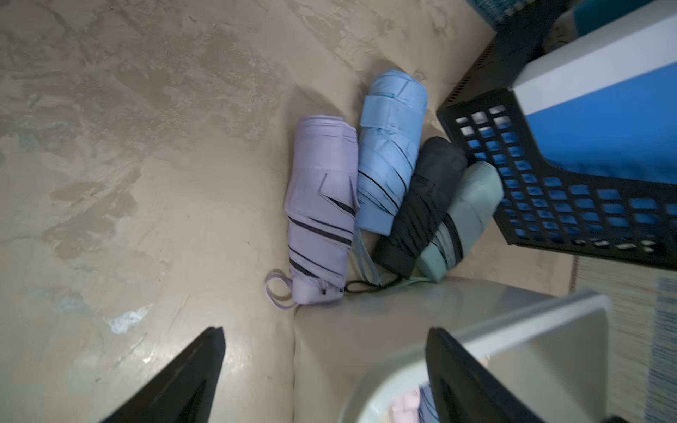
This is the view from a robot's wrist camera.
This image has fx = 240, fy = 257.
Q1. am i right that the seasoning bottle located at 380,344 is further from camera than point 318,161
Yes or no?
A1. I can't see the seasoning bottle here.

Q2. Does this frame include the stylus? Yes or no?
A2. no

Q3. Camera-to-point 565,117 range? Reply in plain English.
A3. Its depth is about 250 millimeters.

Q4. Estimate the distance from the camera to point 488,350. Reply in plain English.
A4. Point 488,350 sits about 154 millimeters away.

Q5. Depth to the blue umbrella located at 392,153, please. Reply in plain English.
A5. Estimated at 234 millimeters.

